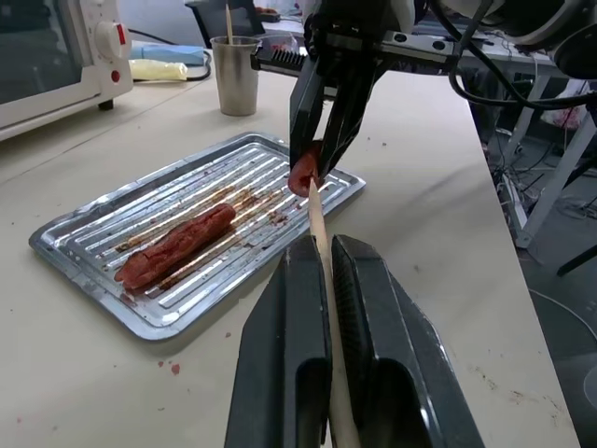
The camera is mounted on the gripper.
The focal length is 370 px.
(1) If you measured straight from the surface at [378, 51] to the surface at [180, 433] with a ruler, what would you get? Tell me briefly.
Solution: I get 0.202 m.
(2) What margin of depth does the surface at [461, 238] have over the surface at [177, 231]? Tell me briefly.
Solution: Depth difference is 0.039 m.
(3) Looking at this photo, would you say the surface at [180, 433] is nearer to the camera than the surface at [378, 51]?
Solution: Yep.
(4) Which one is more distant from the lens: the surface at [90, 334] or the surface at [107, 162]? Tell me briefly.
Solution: The more distant is the surface at [107, 162].
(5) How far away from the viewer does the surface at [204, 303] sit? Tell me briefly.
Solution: Its depth is about 0.199 m.
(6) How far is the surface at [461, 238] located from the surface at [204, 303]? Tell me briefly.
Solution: It's about 0.191 m.
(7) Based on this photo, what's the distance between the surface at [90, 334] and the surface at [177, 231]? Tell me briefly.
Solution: Looks like 0.077 m.
